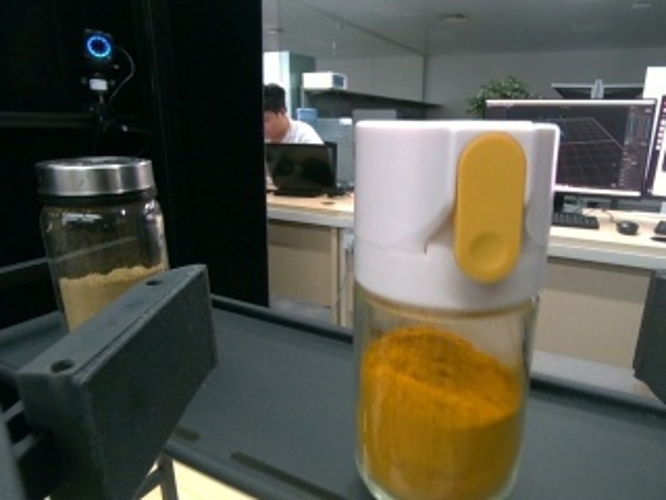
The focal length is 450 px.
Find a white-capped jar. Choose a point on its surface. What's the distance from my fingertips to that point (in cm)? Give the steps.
Where the fingertips would meet: at (415, 285), depth ≈ 11.2 cm
White-capped jar: at (448, 313), depth ≈ 12.5 cm
Ahead = object depth - fingertip depth = 12.5 - 11.2 = 1.3 cm
Right of the fingertips ≈ 1.0 cm
Down from the fingertips ≈ 0.9 cm
Distance = sqrt(ahead^2 + right^2 + down^2) = sqrt(1.3^2 + 1.0^2 + 0.9^2) = 1.9 cm
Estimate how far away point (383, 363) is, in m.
0.140
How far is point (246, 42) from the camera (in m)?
1.328
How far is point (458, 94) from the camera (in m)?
5.826
